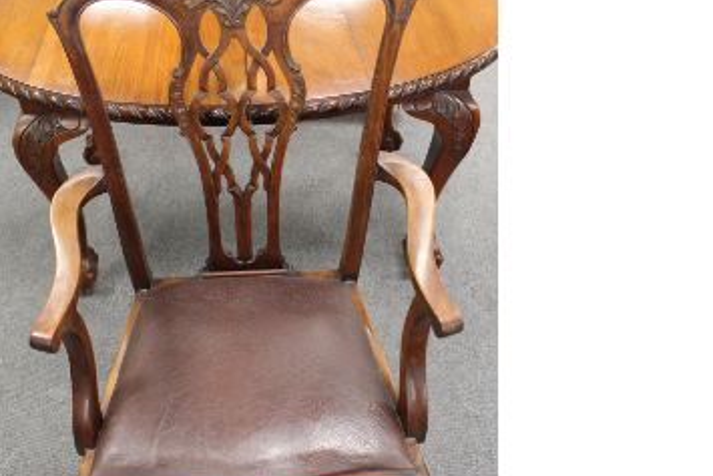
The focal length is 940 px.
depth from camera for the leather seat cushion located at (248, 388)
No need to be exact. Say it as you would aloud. one hundred fifty centimetres
